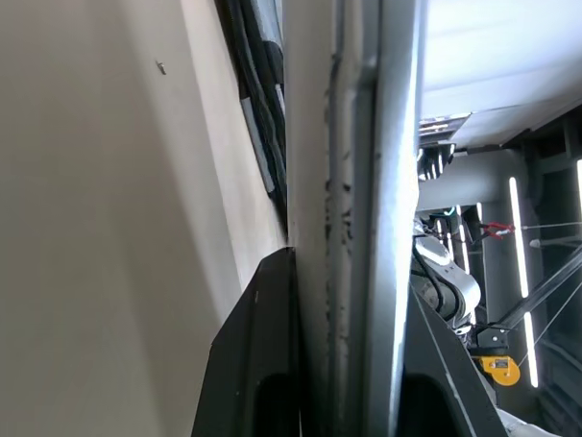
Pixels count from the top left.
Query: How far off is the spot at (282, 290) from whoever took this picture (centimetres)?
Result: About 7.2 centimetres.
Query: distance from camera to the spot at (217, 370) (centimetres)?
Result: The camera is 6.1 centimetres from the spot at (217, 370).
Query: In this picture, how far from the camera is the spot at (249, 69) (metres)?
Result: About 0.342 metres from the camera.
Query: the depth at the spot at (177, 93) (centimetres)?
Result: 20.1 centimetres, roughly.
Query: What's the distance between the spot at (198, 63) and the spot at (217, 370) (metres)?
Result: Approximately 0.229 metres.
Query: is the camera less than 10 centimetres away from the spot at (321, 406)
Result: yep
